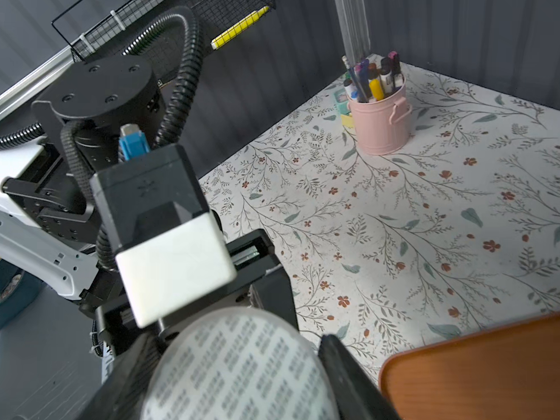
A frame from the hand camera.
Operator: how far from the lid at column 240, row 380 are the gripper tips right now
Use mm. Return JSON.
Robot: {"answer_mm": 22}
